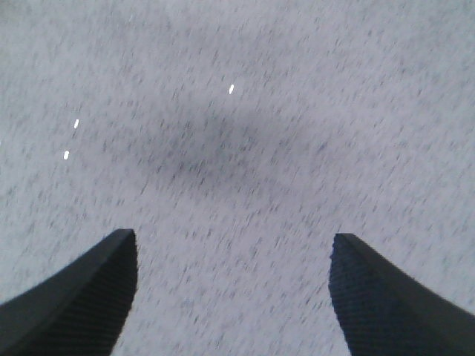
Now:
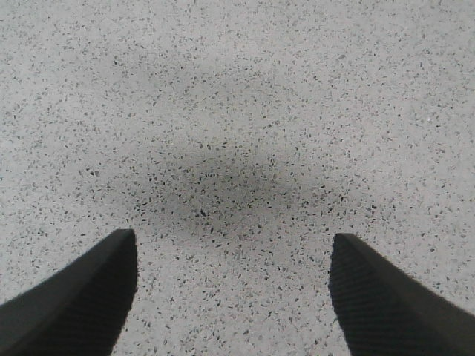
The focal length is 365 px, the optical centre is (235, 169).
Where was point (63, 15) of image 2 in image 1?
[53, 96]
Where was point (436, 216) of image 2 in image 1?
hidden
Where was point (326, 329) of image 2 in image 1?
out of view
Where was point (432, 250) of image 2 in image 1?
hidden
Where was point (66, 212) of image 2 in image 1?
hidden
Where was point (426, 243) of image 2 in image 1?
hidden
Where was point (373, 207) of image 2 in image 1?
hidden
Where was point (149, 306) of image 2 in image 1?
out of view
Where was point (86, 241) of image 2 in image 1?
hidden
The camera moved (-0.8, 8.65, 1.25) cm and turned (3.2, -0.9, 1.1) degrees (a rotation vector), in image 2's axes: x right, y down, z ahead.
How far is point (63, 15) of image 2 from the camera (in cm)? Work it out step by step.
Same point in image 1: (53, 96)
Lens distortion: small
With the camera's turn undone = (53, 96) rotated by (-3.2, 0.9, -1.1) degrees = (61, 121)
Disparity in y = 121 − 15 = 106 px
Pixels from centre = 121 − 169 = -48 px
Depth = (focal length × move down − pixels from centre × move ahead) / disparity = (365 × 8.65 − (-48) × 1.25) / 106 = (3157.25 − (-60)) / 106 = 3217.25 / 106 = 30.4 cm
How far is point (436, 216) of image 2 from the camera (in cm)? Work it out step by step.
Same point in image 1: hidden, so can't triangulate
Depth by eye ≈ 25.3 cm
